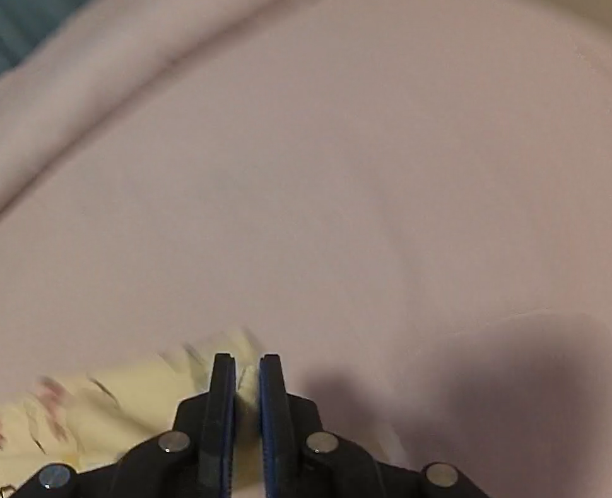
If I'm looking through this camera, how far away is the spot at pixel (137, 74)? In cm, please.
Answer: 41.4
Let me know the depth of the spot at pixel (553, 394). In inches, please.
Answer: 5.2
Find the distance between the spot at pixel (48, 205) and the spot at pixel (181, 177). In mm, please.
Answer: 223
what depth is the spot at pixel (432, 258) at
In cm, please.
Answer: 19.0
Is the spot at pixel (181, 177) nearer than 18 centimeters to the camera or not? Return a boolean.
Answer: false
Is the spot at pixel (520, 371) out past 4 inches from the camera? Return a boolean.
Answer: true
